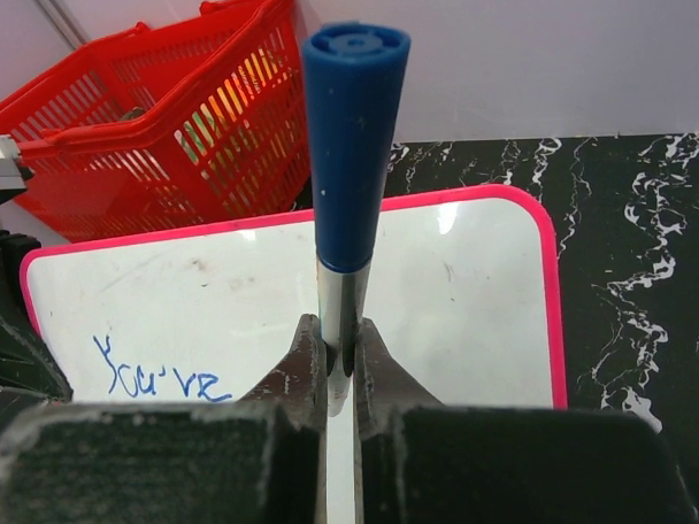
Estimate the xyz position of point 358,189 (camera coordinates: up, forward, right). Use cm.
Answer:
(1.0, 6.4, 0.1)

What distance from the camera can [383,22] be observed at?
1.839 ft

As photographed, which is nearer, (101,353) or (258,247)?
(258,247)

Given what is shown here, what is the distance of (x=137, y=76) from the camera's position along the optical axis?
2.543ft

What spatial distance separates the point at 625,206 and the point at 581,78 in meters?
0.161

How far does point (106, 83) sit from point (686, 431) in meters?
0.936

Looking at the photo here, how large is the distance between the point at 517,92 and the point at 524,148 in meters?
0.070

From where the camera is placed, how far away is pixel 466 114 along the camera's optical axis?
60.7 cm

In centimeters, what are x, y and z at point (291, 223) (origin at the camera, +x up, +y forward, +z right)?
(2.0, 23.9, -3.1)

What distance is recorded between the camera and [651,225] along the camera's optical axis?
1.441 feet

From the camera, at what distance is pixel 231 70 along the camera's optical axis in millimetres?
495

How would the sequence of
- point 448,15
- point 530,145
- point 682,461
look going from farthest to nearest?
point 530,145 > point 448,15 > point 682,461

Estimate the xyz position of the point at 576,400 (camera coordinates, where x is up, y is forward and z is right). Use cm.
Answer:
(-11.0, 35.2, 18.0)

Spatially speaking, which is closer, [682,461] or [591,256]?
[682,461]

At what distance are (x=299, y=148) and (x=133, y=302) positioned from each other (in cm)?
41.9

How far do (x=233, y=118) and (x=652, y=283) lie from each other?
0.459 meters

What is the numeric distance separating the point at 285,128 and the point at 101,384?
16.44 inches

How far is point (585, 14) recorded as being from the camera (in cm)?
46.5

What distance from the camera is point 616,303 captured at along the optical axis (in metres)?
0.396

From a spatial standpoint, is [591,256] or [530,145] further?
[530,145]

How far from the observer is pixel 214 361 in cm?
26.4

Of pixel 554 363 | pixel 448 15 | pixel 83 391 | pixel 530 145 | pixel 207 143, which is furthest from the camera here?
pixel 530 145

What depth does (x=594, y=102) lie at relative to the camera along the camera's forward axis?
0.526 m
